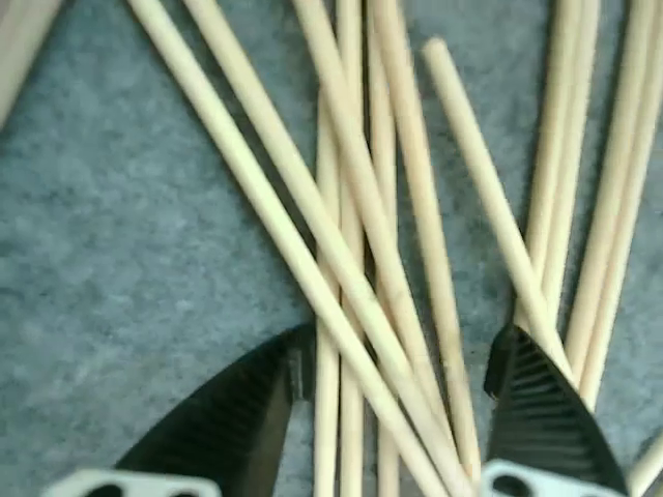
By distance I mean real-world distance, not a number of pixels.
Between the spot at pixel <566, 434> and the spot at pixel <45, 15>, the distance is 13.1 cm.
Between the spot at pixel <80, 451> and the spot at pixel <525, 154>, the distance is 13.3 cm.
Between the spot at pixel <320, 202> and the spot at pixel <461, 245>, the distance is 3.9 cm.
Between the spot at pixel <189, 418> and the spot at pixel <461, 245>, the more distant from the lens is the spot at pixel <461, 245>.
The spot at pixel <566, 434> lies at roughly 8.7 cm from the camera.
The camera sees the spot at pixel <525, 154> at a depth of 11.7 cm.
